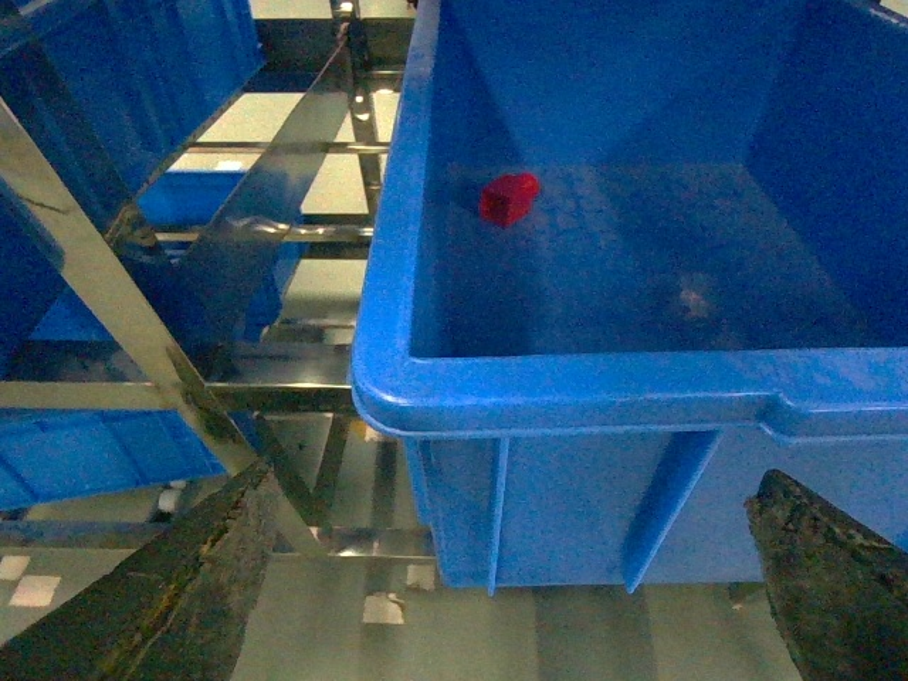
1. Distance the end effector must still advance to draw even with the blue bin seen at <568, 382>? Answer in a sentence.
The axial distance from the jaws to the blue bin seen at <568, 382> is 0.058 meters.
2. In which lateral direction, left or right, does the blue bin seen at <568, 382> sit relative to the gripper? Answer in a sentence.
The side of the gripper that the blue bin seen at <568, 382> is on is the right.
